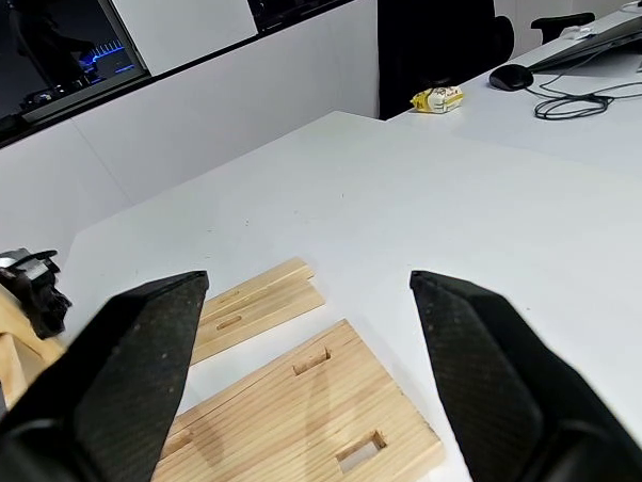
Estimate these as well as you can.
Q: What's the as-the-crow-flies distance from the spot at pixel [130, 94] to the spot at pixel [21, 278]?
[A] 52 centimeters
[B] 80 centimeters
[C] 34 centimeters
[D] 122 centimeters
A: D
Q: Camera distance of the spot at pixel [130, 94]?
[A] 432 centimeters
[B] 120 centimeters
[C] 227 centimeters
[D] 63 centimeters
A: B
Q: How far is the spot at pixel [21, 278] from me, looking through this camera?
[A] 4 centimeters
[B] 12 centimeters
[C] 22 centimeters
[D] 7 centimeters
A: C
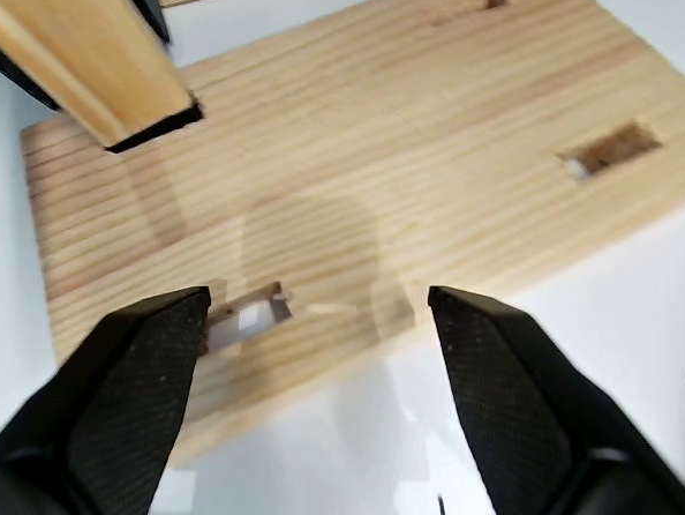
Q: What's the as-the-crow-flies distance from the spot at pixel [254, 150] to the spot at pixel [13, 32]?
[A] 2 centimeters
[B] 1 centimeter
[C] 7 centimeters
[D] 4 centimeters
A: C
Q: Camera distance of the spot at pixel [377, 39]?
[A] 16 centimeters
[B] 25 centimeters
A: A
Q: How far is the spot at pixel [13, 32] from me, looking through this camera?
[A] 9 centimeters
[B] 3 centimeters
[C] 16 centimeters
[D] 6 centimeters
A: A
